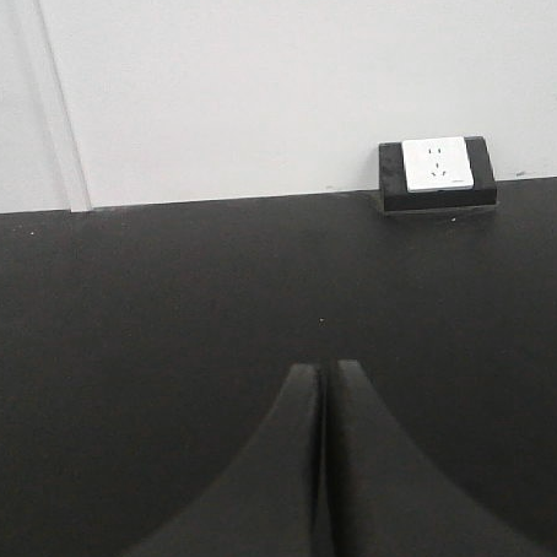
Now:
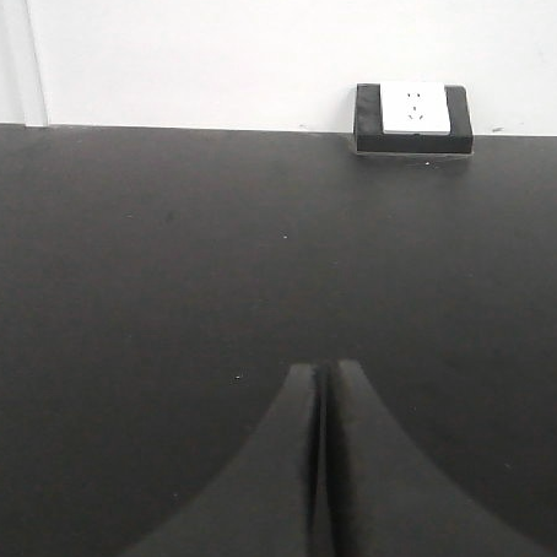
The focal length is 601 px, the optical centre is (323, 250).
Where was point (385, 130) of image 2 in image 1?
[410, 189]
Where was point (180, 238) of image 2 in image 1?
[223, 327]
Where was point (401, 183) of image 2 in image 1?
[429, 245]
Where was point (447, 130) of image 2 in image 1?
[470, 184]
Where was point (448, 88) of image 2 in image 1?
[468, 141]
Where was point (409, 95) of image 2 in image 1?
[430, 151]
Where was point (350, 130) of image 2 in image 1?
[376, 188]
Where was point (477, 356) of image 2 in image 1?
[514, 443]
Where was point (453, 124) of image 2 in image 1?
[475, 177]
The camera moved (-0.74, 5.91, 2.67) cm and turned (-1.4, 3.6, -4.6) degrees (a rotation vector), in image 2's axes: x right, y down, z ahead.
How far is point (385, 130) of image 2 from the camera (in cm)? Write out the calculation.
Match in image 1: (410, 189)
Lens distortion: small
With the camera's turn undone = (410, 189) rotated by (1.4, -3.6, 4.6) degrees = (377, 180)
Disparity in y = 180 - 130 = 50 px
Pixels from centre = 180 - 250 = -70 px
Depth = (focal length * move down - pixels from centre * move ahead) / disparity = (601 * 5.91 - (-70) * 2.67) / 50 = (3551.91 - (-186.9)) / 50 = 3738.81 / 50 = 74.8 cm
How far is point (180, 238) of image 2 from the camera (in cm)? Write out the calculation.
Match in image 1: (223, 327)
Lens distortion: small
With the camera's turn undone = (223, 327) rotated by (1.4, -3.6, 4.6) degrees = (179, 303)
Disparity in y = 303 - 238 = 65 px
Pixels from centre = 303 - 250 = 53 px
Depth = (focal length * move down - pixels from centre * move ahead) / disparity = (601 * 5.91 - 53 * 2.67) / 65 = (3551.91 - 141.51) / 65 = 3410.4 / 65 = 52.5 cm
